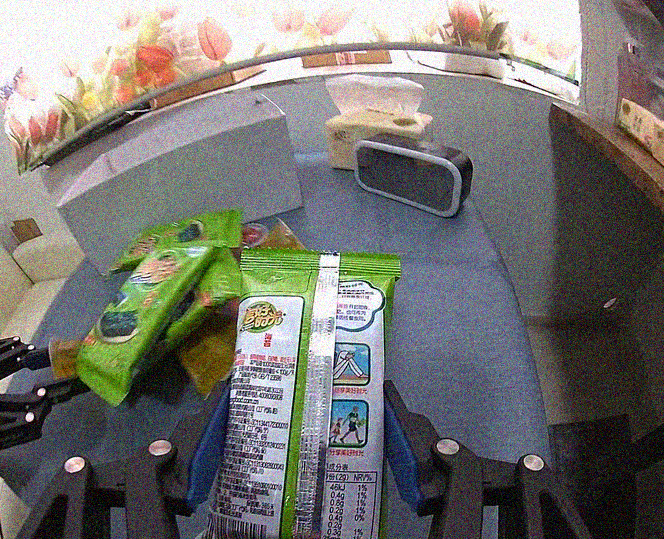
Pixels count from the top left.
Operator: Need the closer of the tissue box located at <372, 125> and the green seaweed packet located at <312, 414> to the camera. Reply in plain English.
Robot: The green seaweed packet is closer to the camera.
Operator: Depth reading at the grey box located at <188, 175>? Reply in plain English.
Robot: 29 centimetres from the camera.
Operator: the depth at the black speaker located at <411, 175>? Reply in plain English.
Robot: Somewhere near 32 centimetres.
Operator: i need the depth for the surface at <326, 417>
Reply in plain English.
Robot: Somewhere near 9 centimetres.
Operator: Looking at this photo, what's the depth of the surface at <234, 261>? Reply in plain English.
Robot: Close to 22 centimetres.
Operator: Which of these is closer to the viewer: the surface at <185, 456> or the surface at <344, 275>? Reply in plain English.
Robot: Closer: the surface at <185, 456>
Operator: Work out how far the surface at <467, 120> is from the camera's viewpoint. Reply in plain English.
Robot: About 51 centimetres.
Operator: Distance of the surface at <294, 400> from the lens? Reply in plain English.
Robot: Its depth is about 10 centimetres.
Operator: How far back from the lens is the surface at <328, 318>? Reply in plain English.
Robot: It's about 12 centimetres away.
